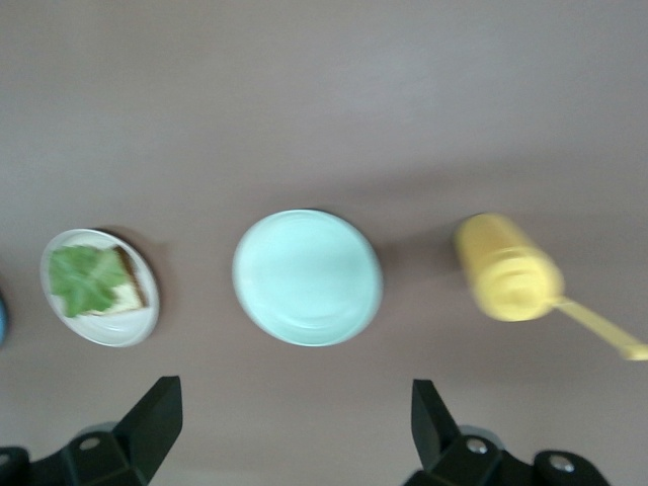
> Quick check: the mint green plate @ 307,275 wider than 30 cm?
no
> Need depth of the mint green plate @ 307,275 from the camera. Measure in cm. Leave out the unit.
54.9
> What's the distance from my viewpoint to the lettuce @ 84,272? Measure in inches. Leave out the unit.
23.8
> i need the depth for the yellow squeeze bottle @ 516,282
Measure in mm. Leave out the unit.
328
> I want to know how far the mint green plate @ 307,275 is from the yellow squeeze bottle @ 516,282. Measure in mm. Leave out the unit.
290
